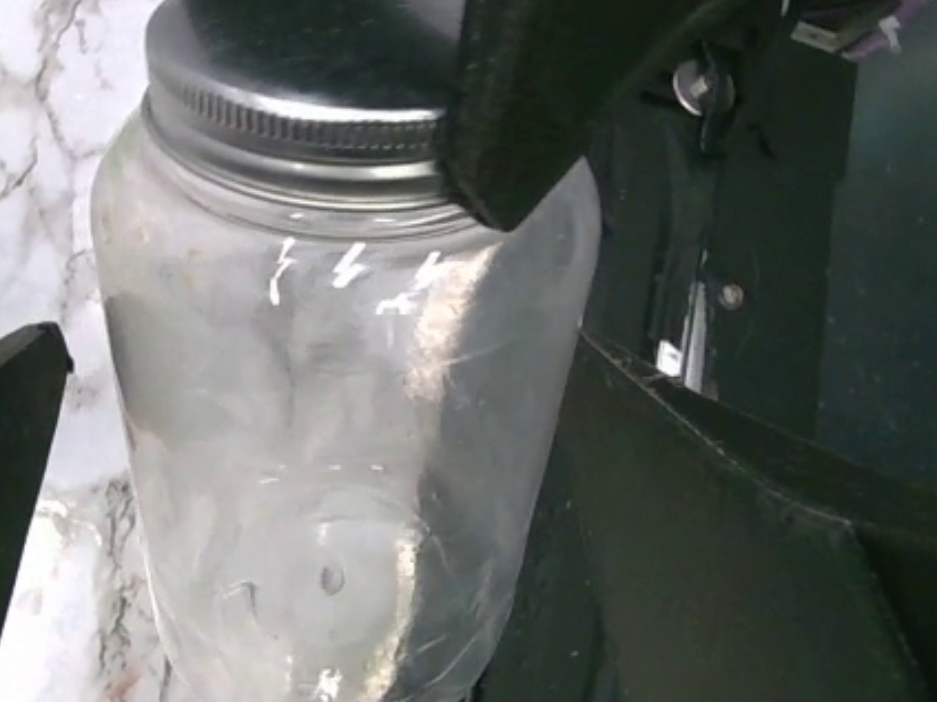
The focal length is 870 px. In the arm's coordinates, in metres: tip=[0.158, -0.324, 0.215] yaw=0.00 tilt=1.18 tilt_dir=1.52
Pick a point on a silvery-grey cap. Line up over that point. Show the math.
Silvery-grey cap: pixel (302, 76)
Where the gripper would land: (303, 345)
Error right in the image ≈ -0.006 m
Error up in the image ≈ 0.018 m
Image right, in the arm's axes = (cos(yaw), sin(yaw)) = (cos(0.00), sin(0.00)) = (1.000, 0.000)
Image up, in the arm's axes = (-sin(yaw), cos(yaw)) = (0.000, 1.000)
Move = error right · image right + error up · image up = -0.006 · (1.000, 0.000) + 0.018 · (0.000, 1.000) = (-0.006, 0.018) m
New position = tip + move = (0.158, -0.324) + (-0.006, 0.018) = (0.152, -0.306) m
Length of the move = √((-0.006)² + 0.018²) = 0.019 m
Lined up before moving (within 0.02 m)? 0.019 < 0.02, so yes
